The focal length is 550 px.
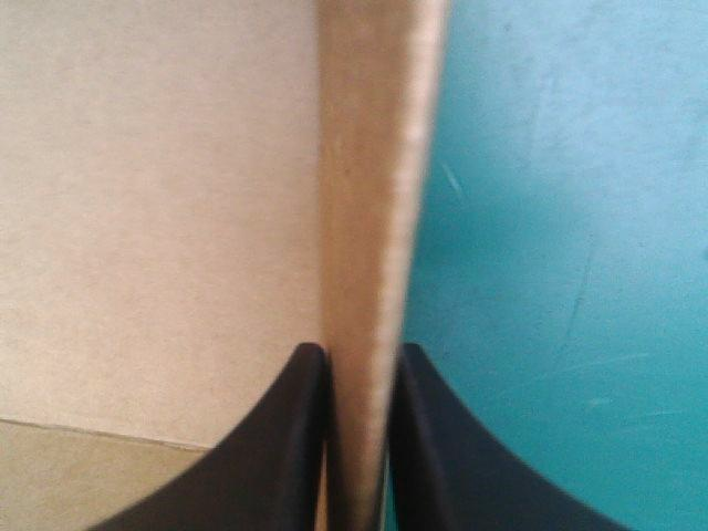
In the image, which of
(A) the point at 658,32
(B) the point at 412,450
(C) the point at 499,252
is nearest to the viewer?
(B) the point at 412,450

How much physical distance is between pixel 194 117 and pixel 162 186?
25 mm

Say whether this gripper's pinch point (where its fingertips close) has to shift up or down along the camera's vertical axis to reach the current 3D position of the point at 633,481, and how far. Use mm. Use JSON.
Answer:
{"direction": "down", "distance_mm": 47}

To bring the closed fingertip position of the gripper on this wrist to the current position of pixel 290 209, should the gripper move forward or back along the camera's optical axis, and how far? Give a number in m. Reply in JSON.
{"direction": "forward", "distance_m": 0.049}

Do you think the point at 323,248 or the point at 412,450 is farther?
the point at 323,248

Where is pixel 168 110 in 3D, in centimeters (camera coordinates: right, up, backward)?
(-5.6, 4.0, -16.8)

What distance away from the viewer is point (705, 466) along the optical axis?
175 millimetres

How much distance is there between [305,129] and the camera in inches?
6.43

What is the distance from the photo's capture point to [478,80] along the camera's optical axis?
6.00 inches

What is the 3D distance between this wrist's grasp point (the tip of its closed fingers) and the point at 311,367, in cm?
2.2

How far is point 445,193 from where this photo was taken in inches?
6.42

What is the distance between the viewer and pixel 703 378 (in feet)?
0.547

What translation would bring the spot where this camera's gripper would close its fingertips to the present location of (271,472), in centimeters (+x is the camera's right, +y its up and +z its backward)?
(-1.2, 0.2, 5.1)

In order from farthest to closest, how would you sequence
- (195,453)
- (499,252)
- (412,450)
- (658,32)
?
(195,453) > (499,252) > (658,32) > (412,450)

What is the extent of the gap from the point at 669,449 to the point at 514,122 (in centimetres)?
11.6

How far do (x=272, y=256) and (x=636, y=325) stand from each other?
11.3 centimetres

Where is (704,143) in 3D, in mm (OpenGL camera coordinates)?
(94, 26, -148)

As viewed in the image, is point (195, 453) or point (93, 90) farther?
point (195, 453)

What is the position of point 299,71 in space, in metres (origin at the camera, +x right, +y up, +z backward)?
(-0.015, 0.049, -0.158)

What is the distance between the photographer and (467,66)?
152 mm

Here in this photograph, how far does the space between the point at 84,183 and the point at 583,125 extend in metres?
0.154

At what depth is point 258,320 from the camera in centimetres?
18.2

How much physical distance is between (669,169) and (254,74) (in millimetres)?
119

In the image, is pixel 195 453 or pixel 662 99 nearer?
pixel 662 99

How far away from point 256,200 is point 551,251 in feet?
0.300

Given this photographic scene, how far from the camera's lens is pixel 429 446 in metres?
0.080

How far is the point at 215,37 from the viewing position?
0.522ft
